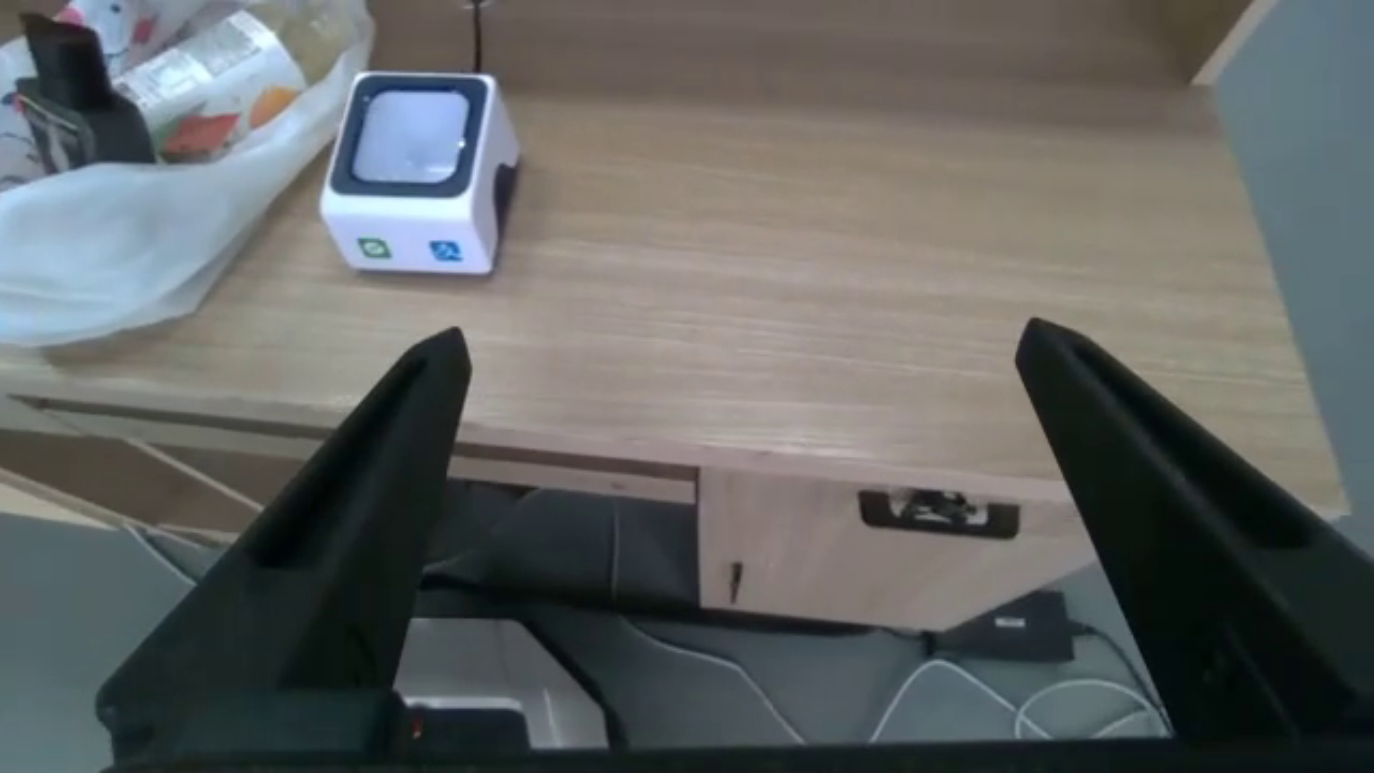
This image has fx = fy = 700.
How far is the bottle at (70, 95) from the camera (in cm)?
41.1
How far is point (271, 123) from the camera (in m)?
0.471
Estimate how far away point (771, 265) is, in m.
0.463
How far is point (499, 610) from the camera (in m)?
1.039
